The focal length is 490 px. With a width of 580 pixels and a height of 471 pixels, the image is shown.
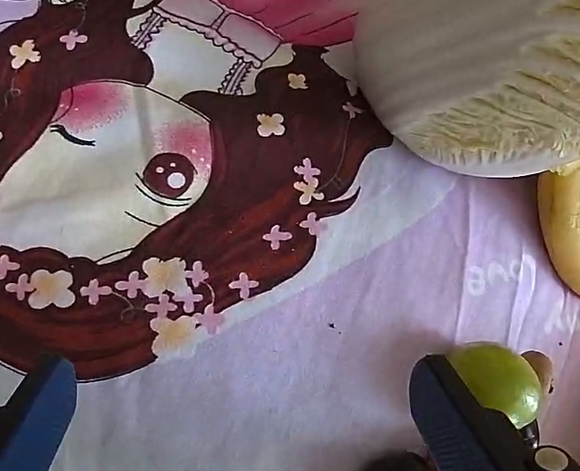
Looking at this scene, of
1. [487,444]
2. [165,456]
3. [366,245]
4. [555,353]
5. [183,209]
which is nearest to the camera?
[487,444]

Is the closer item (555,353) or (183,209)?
(183,209)

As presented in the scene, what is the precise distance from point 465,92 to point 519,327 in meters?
0.13

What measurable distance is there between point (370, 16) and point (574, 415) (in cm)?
24.1

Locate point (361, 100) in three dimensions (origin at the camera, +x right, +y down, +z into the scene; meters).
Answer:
(0.037, -0.067, 0.236)

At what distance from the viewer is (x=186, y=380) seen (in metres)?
0.17

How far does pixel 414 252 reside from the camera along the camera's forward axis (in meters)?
0.22

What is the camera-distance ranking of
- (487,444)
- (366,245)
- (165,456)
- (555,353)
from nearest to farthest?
(487,444), (165,456), (366,245), (555,353)

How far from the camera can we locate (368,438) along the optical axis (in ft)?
0.62

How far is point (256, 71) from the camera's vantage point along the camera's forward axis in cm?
21.7

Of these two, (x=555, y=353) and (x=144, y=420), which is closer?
(x=144, y=420)

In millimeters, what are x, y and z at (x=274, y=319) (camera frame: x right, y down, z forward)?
(-6, 33, 188)

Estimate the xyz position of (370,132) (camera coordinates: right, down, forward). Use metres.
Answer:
(0.039, -0.050, 0.231)

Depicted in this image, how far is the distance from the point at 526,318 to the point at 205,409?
0.564 ft

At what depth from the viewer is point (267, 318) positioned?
0.19m

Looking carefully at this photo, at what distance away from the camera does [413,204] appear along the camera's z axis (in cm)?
22.7

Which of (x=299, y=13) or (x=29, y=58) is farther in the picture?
(x=299, y=13)

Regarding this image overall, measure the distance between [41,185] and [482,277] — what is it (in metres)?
0.20

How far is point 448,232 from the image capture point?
0.751 feet

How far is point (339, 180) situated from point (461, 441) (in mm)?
147

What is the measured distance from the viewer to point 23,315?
15.5 centimetres

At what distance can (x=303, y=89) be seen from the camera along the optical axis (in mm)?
223

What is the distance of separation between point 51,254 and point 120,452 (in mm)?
77
